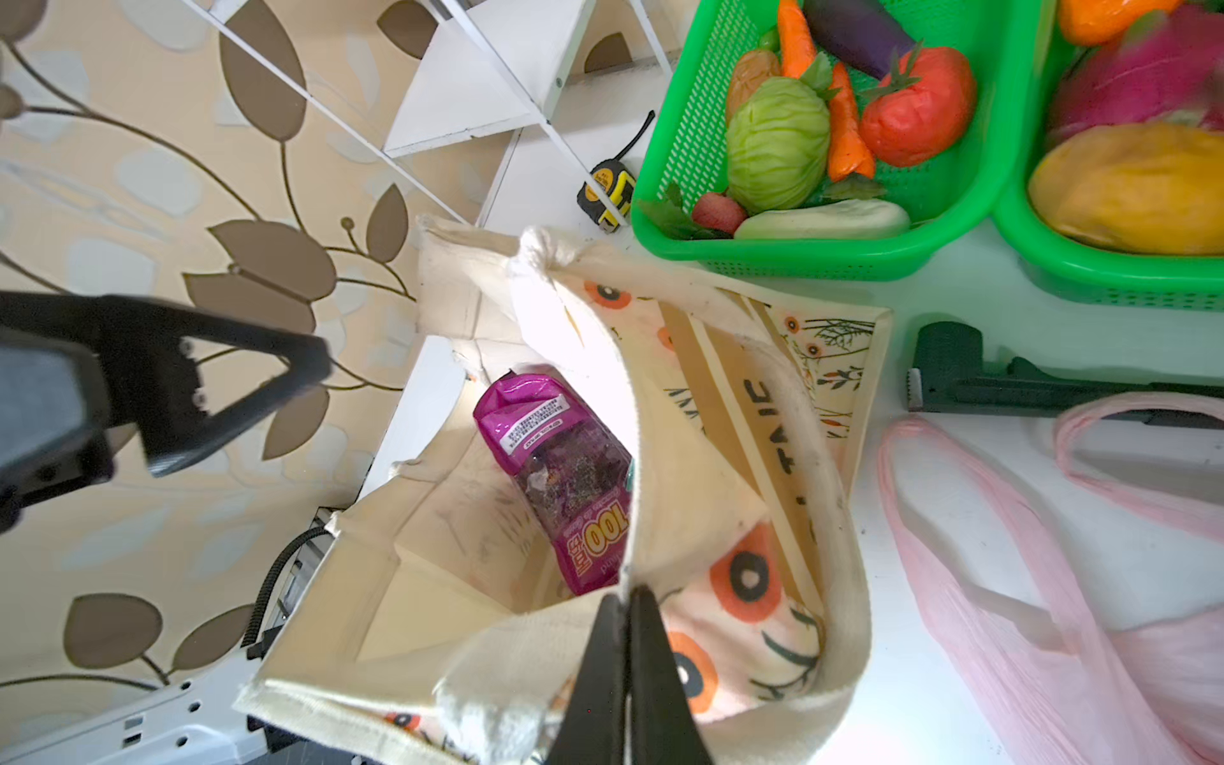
required jaw opening for the cabbage @ [779, 125] = 0.078 m
the cabbage @ [779, 125] depth value = 0.329 m
the pink plastic bag camera depth = 0.204 m
